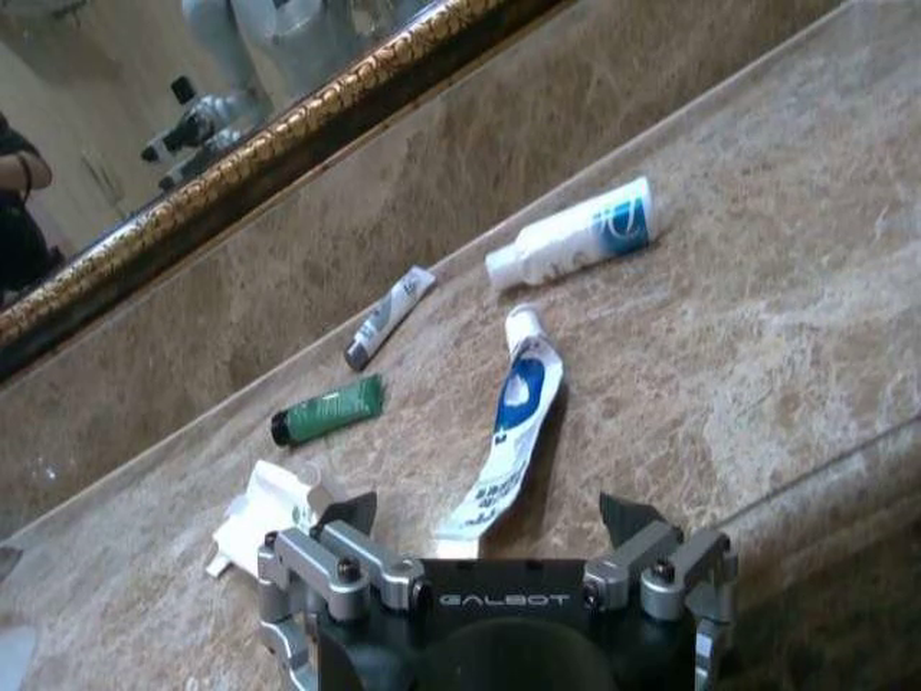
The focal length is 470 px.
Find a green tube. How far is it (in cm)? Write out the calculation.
Location: (328, 412)
Endpoints: (272, 433), (383, 391)
Span in pixels = sqrt((383 - 272)^2 + (433 - 391)^2) = 119 px
Physical span: about 10.1 cm
Distance = focal length * physical span / span in pixels = 470 * 10.1 / 119 = 39.9 cm
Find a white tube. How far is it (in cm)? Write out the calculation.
Location: (569, 239)
Endpoints: (489, 276), (654, 207)
Span in pixels = sqrt((654 - 489)^2 + (276 - 207)^2) = 179 px
Physical span: about 13.7 cm
Distance = focal length * physical span / span in pixels = 470 * 13.7 / 179 = 36.0 cm
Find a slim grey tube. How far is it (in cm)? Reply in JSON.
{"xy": [390, 317], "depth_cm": 47.2}
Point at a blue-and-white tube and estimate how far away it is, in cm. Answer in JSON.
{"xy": [511, 428], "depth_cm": 30.3}
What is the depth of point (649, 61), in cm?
47.9
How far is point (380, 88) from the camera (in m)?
0.464
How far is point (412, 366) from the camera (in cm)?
42.0
